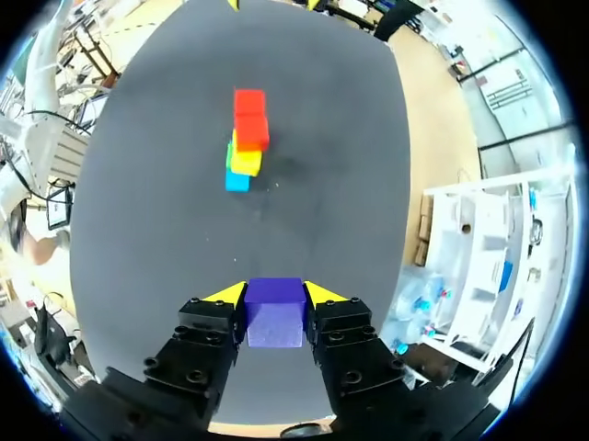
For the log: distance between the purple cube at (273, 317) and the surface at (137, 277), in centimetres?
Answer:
29.2
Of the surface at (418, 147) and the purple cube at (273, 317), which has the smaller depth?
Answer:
purple cube at (273, 317)
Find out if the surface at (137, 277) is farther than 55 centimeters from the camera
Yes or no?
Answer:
no
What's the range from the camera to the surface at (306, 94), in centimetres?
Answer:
31.0
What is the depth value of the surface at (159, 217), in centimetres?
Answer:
25.5
